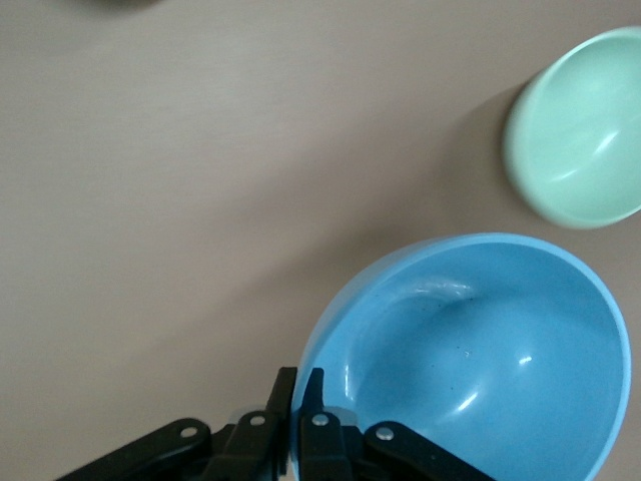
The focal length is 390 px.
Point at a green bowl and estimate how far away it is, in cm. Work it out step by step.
Location: (581, 129)
Opposite edges: (571, 50), (571, 226)
Size in the image = 226 - 50 = 176 px
Physical size ~ 12.5 cm
Distance from the camera = focal length * physical size / size in the image = 390 * 12.5 / 176 = 27.7 cm
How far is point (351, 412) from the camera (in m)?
0.183
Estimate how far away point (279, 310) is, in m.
0.345
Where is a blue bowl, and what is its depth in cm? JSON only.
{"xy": [482, 361], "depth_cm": 18.6}
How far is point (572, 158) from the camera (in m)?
0.299
